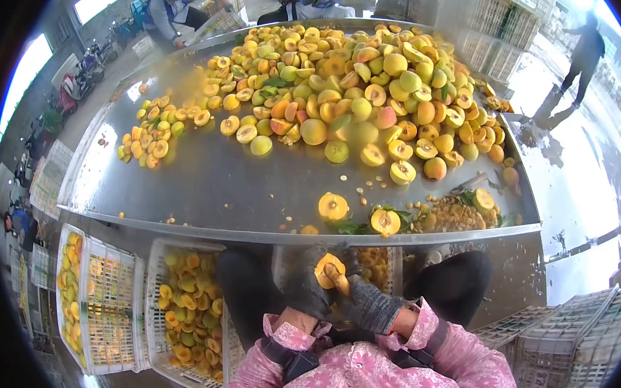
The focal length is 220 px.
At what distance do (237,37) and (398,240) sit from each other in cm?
128.3

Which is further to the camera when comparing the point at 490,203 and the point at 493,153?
the point at 493,153

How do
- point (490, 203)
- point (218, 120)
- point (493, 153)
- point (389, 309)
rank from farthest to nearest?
1. point (218, 120)
2. point (493, 153)
3. point (490, 203)
4. point (389, 309)

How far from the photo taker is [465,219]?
39.6cm

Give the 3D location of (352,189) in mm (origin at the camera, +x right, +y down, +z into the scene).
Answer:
(96, -11, 504)

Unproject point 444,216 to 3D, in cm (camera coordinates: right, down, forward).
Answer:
(29.4, 5.0, 42.3)

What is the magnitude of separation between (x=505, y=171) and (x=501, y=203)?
0.105 m

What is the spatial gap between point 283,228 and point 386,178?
0.273 meters

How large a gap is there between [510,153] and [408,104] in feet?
1.310

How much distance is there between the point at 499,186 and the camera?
18.08 inches

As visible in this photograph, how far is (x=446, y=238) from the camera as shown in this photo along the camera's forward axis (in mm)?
384

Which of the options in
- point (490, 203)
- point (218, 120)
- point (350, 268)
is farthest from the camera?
point (218, 120)

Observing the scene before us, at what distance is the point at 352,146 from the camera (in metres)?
0.535

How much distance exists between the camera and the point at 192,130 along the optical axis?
69.7cm

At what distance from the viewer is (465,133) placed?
471 mm

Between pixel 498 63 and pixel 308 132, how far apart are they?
1262 mm

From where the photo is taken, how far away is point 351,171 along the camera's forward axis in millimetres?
530

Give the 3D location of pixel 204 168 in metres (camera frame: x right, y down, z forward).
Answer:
(-0.319, -0.077, 0.607)

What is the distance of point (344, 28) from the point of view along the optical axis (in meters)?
0.906

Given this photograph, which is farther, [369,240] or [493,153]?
[493,153]

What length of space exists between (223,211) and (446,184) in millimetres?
571

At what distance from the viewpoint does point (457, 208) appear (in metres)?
0.417

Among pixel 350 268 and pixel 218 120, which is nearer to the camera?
pixel 350 268
